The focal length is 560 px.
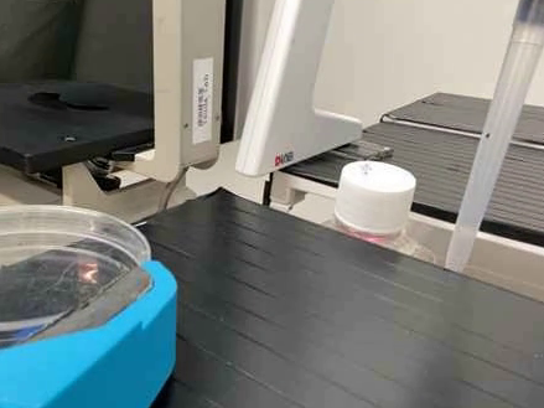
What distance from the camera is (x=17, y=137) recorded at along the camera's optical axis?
339 millimetres

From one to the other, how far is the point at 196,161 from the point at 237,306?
6.12 inches

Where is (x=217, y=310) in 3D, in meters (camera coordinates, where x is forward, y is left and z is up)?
(0.211, 0.021, -0.041)

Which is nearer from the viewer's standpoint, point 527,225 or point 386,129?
point 527,225

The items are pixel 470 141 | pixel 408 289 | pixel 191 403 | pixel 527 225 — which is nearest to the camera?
pixel 191 403

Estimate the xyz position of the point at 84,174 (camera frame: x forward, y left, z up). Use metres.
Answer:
(0.360, 0.122, 0.020)

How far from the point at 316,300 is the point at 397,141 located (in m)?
0.305

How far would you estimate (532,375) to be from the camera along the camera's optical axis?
0.634 feet

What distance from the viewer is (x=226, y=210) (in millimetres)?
312

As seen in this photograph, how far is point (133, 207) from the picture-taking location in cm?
41.5

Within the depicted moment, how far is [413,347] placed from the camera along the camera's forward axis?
0.201 m

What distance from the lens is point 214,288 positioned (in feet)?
0.745

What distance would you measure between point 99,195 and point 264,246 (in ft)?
0.531

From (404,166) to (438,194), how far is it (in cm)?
6.1

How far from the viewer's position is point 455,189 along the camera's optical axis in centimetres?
38.2

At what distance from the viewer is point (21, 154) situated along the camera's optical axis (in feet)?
1.018

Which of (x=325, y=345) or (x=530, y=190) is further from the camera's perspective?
(x=530, y=190)
